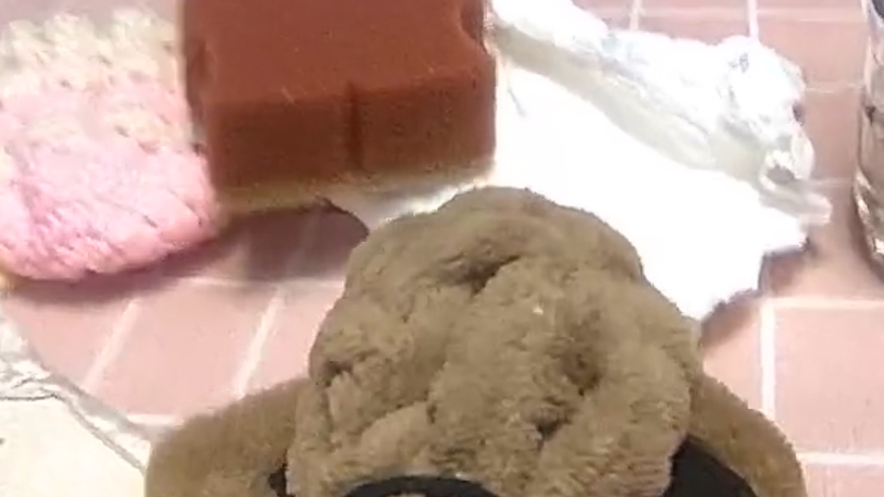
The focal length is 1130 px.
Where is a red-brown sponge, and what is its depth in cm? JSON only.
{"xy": [332, 14], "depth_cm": 25.3}
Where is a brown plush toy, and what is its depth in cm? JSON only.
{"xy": [499, 344], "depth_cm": 14.8}
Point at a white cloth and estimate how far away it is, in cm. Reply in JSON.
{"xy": [681, 142], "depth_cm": 25.8}
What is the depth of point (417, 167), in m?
0.253
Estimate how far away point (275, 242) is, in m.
0.289
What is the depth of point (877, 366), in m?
0.227
